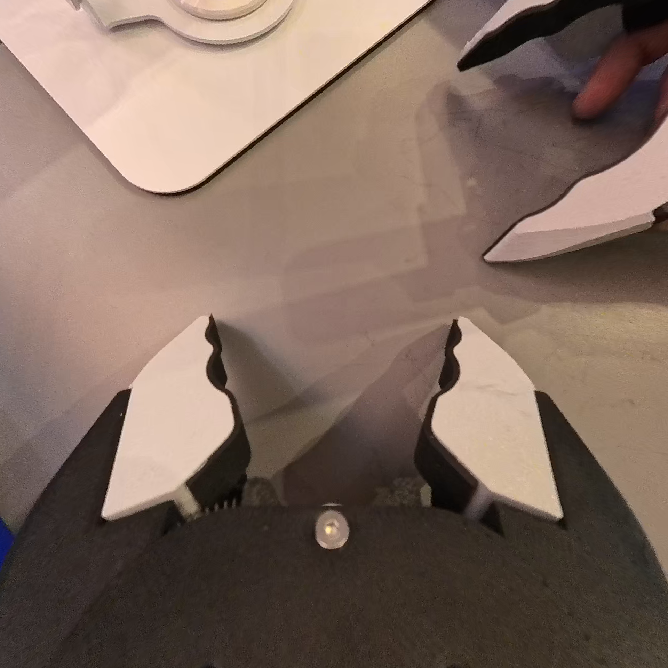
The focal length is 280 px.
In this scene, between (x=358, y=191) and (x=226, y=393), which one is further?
(x=358, y=191)

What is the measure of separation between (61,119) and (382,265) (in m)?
0.191

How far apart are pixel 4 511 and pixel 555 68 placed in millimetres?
359

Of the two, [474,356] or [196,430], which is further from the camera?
[474,356]

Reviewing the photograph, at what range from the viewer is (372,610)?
0.133 feet

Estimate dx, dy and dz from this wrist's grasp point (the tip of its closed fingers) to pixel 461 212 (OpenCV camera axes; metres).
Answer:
(0.067, -0.054, 0.005)

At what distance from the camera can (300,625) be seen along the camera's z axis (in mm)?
39

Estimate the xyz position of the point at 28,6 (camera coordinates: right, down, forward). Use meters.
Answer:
(-0.170, -0.182, 0.156)

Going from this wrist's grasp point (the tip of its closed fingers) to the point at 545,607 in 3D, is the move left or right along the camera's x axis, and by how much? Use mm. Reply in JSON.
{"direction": "right", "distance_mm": 31}

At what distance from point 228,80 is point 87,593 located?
8.26 inches

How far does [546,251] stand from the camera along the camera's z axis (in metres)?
0.121

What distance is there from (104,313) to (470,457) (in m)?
0.167

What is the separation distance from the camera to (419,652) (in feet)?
0.122

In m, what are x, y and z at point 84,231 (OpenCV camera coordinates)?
(-0.128, -0.053, 0.144)

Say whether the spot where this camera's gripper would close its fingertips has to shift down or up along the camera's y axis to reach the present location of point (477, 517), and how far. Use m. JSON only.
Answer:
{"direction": "down", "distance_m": 0.050}

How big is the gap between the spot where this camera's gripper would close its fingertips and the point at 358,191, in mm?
67

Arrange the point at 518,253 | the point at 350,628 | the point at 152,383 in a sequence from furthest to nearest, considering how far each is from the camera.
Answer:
the point at 518,253 > the point at 152,383 > the point at 350,628

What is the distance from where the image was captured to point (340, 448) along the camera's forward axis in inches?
5.17

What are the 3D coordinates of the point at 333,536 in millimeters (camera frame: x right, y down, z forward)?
(0, 37, 52)

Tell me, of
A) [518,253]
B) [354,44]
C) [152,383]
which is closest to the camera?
[152,383]

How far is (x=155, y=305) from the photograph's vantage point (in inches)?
5.48

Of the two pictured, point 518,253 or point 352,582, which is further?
point 518,253

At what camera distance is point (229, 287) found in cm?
14.1

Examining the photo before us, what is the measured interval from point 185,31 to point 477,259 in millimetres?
196

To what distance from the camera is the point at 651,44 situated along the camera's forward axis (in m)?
0.123

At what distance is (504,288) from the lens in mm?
142

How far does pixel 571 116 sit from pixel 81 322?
281mm
